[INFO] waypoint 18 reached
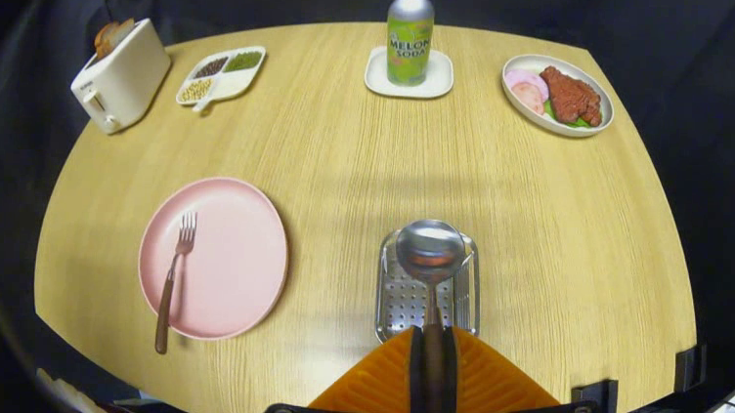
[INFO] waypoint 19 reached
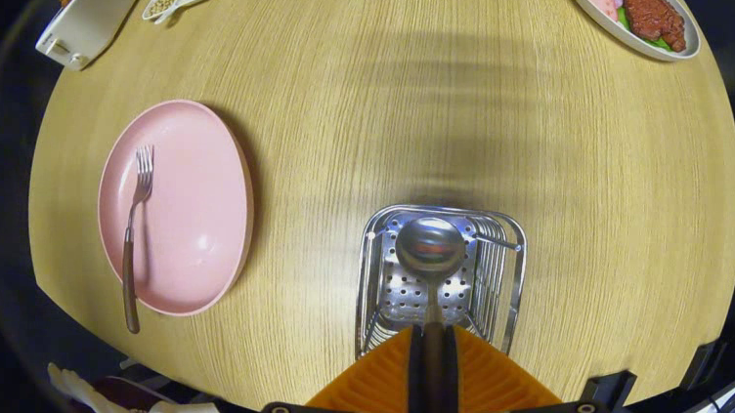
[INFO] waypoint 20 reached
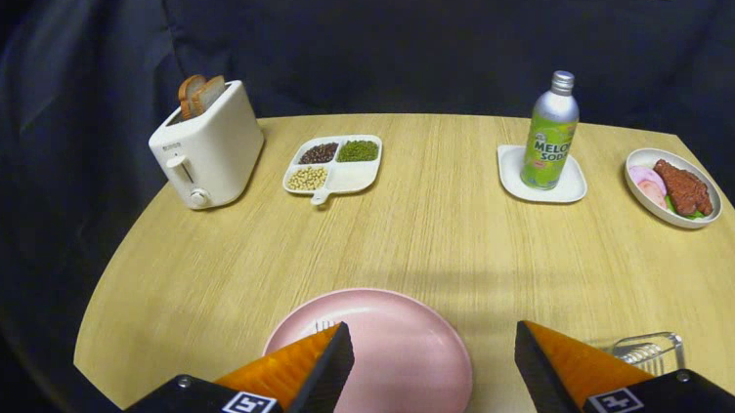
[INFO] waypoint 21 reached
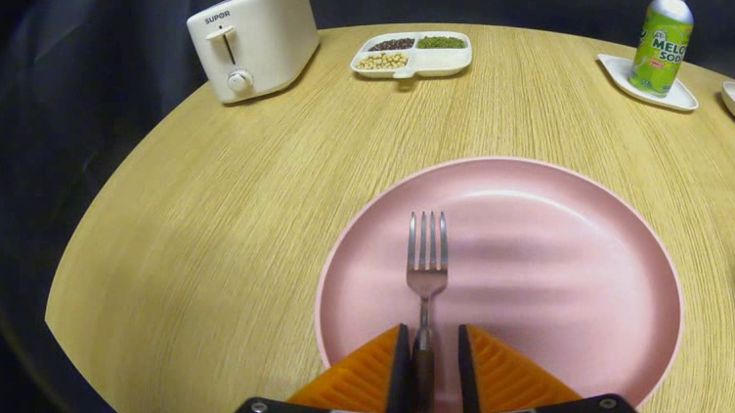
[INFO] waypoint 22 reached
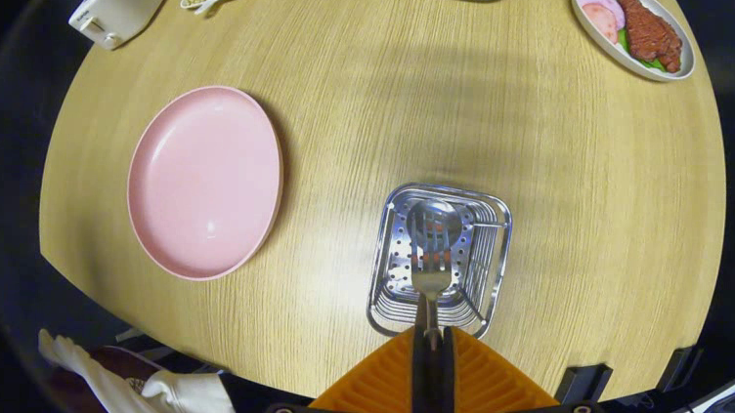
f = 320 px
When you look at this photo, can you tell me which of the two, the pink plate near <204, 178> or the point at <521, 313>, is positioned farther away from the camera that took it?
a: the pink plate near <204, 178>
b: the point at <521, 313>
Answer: a
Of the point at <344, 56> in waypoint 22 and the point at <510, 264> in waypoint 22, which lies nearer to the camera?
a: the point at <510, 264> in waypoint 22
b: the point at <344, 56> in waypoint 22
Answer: a
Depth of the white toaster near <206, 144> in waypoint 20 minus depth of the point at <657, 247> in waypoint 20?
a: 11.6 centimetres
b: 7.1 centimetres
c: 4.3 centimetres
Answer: a
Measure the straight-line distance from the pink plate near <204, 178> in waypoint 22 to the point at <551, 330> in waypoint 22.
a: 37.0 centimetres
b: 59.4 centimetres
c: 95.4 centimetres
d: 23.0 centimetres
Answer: a
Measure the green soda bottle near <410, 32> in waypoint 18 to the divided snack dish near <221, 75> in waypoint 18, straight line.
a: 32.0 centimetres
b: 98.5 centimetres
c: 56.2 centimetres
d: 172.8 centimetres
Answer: a
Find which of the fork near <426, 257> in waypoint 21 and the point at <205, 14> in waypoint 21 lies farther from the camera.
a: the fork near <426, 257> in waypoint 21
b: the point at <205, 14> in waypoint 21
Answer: b
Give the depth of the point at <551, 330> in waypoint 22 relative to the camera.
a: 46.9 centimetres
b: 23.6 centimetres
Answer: b
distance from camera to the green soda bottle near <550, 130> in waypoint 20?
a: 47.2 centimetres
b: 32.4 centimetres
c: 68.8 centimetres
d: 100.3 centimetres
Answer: b
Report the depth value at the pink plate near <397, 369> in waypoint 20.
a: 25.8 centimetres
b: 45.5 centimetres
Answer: a
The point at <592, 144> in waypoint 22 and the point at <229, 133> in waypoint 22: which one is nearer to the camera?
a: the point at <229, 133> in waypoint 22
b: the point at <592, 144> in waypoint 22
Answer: b
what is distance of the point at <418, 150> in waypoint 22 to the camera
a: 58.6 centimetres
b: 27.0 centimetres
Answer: b
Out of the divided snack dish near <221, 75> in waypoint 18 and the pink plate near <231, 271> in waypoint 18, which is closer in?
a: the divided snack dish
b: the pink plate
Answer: b
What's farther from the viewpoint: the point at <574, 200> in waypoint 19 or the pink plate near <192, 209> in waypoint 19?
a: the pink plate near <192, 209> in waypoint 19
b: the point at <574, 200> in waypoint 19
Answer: a
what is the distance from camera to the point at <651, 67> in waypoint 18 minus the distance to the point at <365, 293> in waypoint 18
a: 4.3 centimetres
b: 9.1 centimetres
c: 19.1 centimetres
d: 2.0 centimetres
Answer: c
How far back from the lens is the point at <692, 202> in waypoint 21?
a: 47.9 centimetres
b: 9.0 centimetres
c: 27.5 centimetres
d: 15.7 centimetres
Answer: d
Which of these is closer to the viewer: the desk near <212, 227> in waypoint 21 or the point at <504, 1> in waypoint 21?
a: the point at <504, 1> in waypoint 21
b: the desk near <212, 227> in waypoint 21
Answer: b
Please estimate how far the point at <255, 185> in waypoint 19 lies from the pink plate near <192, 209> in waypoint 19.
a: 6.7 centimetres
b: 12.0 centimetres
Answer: a
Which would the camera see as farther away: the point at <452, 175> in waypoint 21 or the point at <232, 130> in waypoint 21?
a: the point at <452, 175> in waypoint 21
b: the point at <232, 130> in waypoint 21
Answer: b
